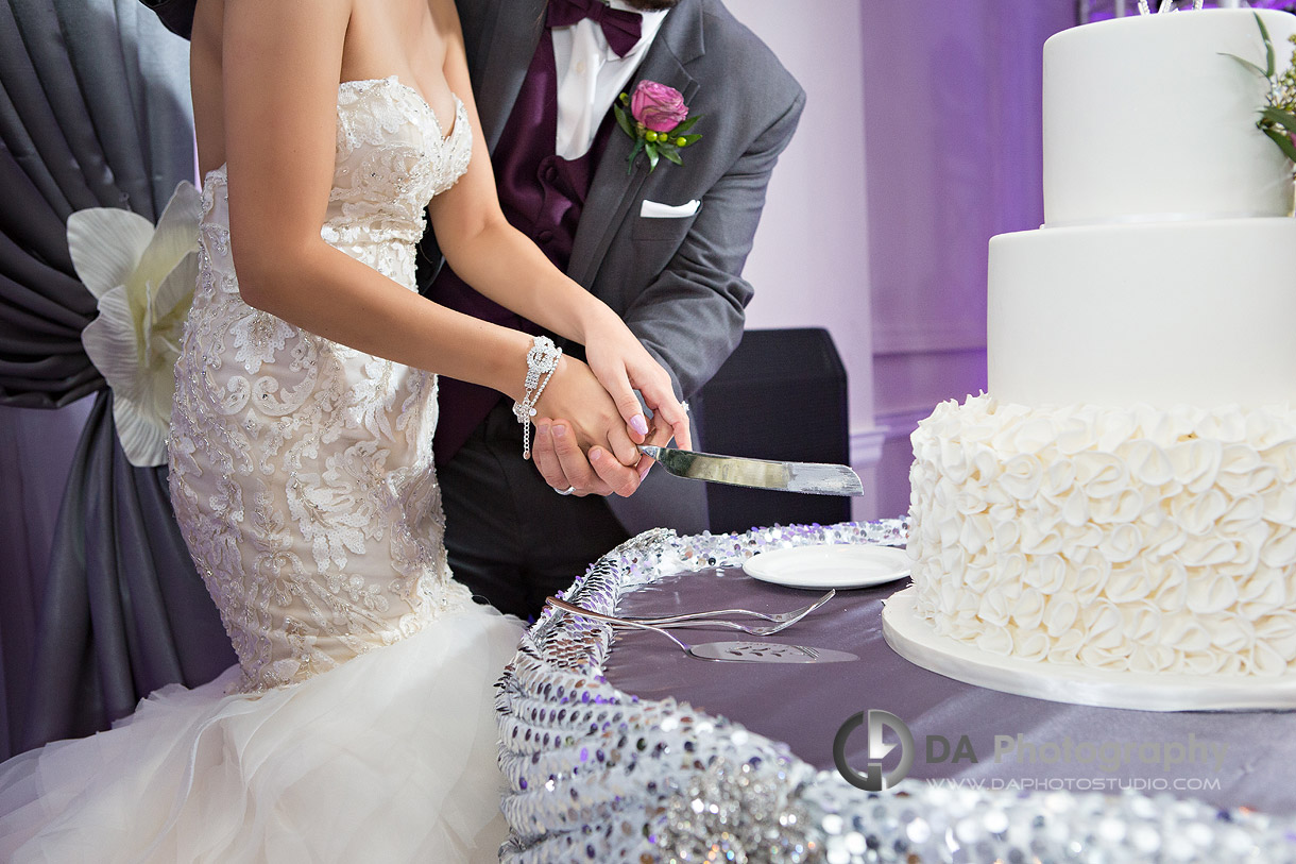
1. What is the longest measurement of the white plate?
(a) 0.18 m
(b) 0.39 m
(a)
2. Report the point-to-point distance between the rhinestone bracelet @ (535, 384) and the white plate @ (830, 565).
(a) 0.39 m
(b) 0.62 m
(a)
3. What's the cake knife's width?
0.03 m.
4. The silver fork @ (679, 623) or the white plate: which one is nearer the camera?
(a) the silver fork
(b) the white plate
(a)
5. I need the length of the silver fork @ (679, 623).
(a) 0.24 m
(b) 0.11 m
(a)
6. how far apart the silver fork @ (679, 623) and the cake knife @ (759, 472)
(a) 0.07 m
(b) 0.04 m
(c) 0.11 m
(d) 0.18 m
(d)
